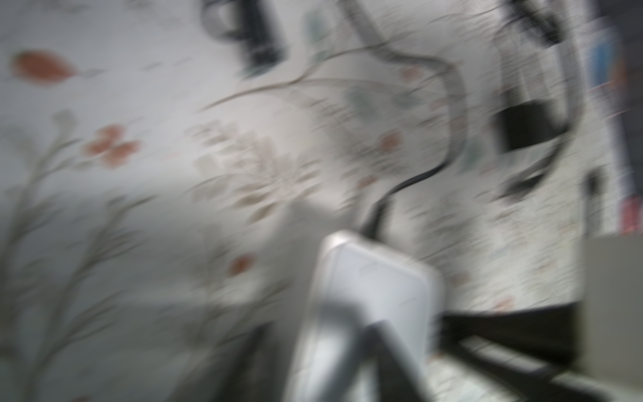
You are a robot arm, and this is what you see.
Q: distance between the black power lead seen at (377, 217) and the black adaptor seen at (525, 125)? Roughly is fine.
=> Approximately 7 inches
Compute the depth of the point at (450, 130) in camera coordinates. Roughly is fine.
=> Approximately 7 inches
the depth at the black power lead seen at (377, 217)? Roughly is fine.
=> Approximately 5 inches
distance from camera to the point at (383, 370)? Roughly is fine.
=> Approximately 3 inches
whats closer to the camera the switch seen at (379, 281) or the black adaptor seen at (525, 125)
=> The switch
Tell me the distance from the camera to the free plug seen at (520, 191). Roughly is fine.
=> Approximately 8 inches
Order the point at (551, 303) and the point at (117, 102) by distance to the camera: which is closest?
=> The point at (117, 102)
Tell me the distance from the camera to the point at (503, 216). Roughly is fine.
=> Approximately 8 inches
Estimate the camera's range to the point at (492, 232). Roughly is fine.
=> Approximately 8 inches
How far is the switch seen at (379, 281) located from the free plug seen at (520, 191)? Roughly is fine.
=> Approximately 7 inches
